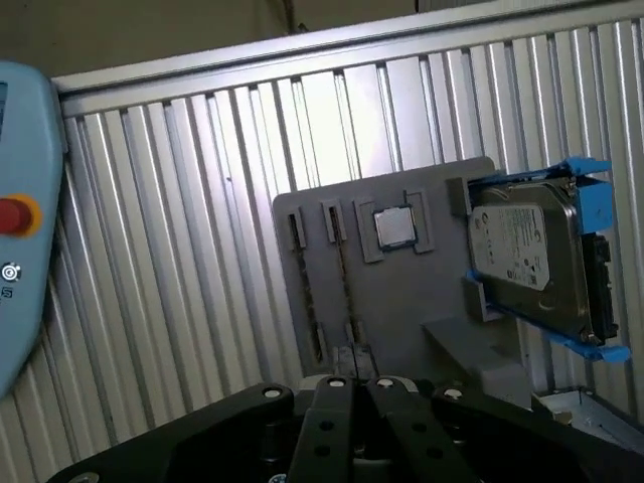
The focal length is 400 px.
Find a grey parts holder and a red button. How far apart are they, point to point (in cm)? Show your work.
Grey parts holder: pixel (372, 281), depth ≈ 36.9 cm
Red button: pixel (14, 211), depth ≈ 31.3 cm
Offset in the image plane ≈ 29.8 cm
Depth offset = 36.9 - 31.3 = 5.6 cm
Straight-line distance = sqrt(offset in the image plane^2 + depth offset^2) = sqrt(29.8^2 + 5.6^2) = 30.3 cm
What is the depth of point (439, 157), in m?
0.368
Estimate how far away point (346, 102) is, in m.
0.364
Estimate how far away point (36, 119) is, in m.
0.324
